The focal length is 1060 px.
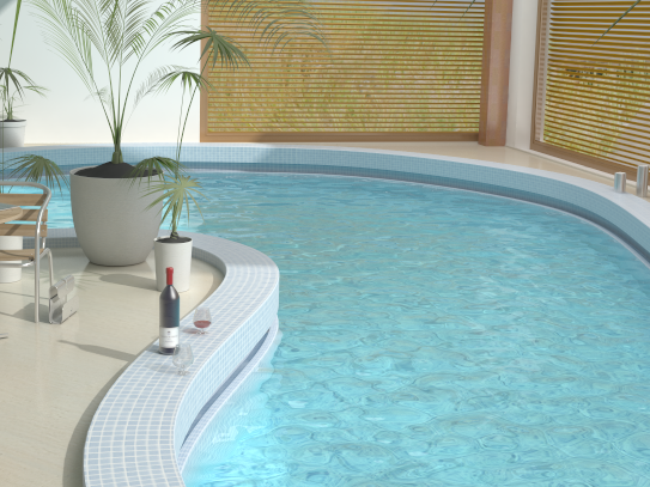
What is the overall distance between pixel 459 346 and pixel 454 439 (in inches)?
59.4

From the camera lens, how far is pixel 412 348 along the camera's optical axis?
6649 millimetres

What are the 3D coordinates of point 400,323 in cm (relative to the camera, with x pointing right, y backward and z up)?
(51, -718, -53)

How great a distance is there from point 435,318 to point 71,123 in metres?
8.01

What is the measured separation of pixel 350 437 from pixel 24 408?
1550 mm

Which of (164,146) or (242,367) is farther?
(164,146)

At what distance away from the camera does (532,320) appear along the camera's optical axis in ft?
24.1

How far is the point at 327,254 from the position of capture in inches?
361

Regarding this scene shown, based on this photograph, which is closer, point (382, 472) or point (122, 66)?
point (382, 472)

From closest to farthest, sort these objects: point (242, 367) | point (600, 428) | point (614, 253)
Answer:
point (600, 428) < point (242, 367) < point (614, 253)

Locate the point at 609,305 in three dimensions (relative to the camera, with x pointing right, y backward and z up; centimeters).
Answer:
(207, -776, -45)

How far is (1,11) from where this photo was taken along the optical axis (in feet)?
43.9

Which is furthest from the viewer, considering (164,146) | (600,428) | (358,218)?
(164,146)

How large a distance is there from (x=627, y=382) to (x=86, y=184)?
3.72 m

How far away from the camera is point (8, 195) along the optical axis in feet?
20.8

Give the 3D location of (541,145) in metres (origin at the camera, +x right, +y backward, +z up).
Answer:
(2.94, -14.39, 1.34)

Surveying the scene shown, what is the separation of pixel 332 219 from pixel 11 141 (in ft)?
15.7

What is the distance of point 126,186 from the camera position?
7.21m

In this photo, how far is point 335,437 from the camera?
17.2 ft

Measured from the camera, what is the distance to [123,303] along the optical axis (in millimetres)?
6535

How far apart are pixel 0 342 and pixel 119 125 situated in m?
2.22

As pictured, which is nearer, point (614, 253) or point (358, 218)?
point (614, 253)

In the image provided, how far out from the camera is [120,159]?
293 inches
